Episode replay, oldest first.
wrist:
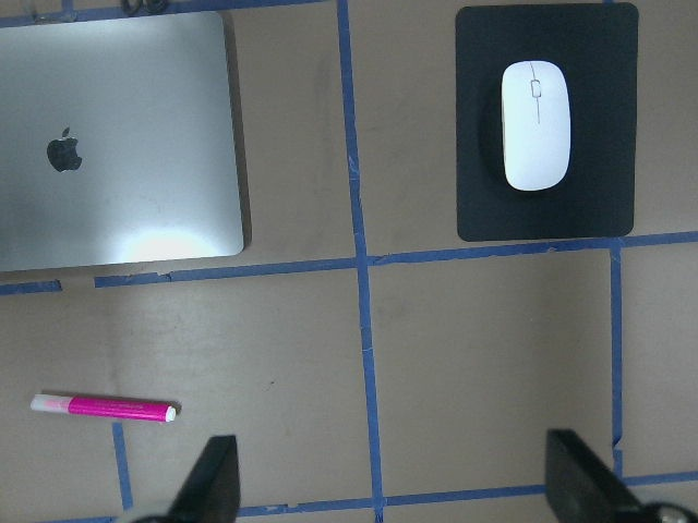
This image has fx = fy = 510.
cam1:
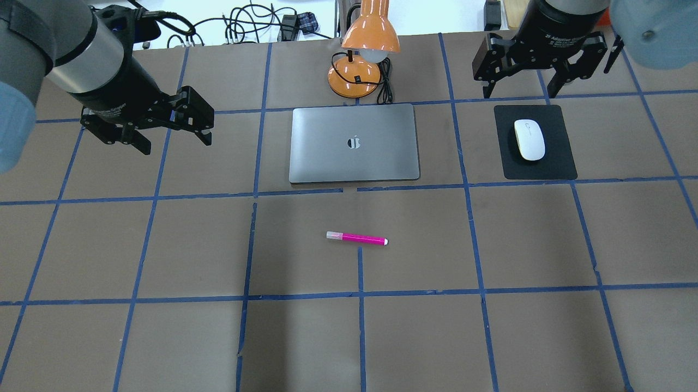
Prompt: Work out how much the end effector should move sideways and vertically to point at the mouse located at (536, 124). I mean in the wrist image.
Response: Shift 0.146 metres to the right and 0.144 metres up.

